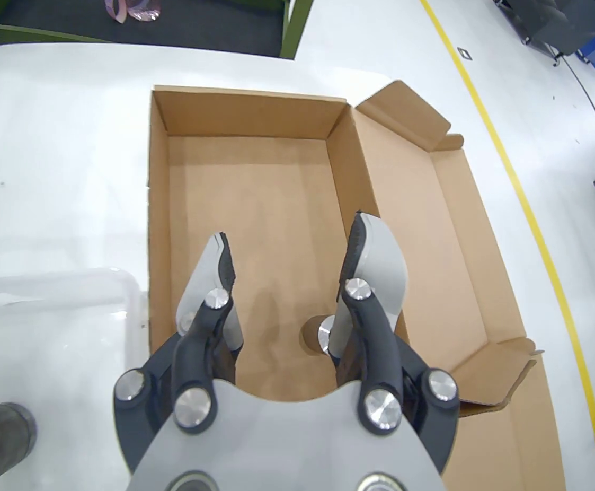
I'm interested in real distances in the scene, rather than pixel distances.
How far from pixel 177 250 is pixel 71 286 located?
102 mm

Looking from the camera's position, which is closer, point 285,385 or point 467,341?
point 285,385

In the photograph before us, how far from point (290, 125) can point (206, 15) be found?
0.568 m

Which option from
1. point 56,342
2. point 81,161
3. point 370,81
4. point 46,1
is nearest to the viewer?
point 56,342

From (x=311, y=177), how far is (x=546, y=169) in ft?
7.222

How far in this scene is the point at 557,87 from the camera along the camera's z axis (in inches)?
84.35

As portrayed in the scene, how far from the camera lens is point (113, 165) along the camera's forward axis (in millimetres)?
270

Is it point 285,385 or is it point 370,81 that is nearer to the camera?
point 285,385

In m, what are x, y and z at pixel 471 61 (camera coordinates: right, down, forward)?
(1.281, -1.352, 1.689)

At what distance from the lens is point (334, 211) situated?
12.55 inches

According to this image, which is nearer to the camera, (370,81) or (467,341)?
(467,341)

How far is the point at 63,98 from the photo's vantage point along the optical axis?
10.66 inches

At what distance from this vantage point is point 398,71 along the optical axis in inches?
54.32

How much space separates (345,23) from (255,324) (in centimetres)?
180.5

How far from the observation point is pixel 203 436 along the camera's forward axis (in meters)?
0.055

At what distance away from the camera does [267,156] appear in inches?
12.36

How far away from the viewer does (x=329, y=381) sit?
26.8 cm

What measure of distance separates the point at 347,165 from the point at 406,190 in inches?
3.13

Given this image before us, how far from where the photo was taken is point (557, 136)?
5.997 ft

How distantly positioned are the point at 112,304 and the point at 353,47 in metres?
1.663

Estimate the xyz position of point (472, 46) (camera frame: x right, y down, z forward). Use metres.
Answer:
(1.377, -1.560, 1.776)

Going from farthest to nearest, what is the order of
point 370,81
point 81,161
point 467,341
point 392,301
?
point 370,81 → point 467,341 → point 81,161 → point 392,301

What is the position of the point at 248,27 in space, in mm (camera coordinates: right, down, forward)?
(-131, -568, 613)
